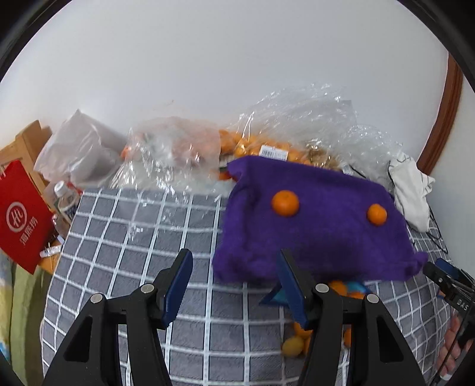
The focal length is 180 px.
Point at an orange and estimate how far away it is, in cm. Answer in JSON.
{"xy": [284, 202], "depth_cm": 25.9}
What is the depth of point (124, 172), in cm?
25.5
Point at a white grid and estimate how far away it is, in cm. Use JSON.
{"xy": [211, 321], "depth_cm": 16.8}
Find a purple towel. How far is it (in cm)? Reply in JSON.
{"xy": [332, 240], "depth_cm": 25.1}
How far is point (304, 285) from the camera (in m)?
0.07
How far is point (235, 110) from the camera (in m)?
0.38
